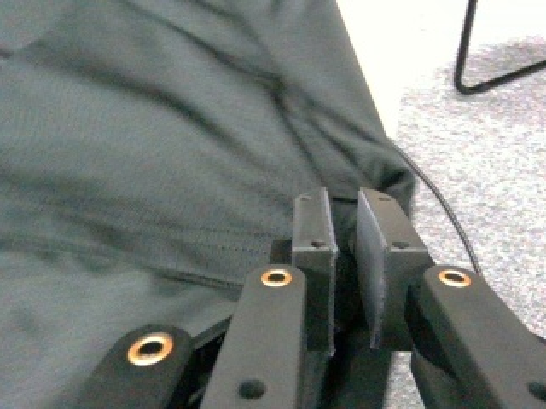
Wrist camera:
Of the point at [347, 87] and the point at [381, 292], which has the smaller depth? the point at [381, 292]
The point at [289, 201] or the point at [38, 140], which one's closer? the point at [289, 201]
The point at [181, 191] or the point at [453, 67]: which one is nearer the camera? the point at [181, 191]
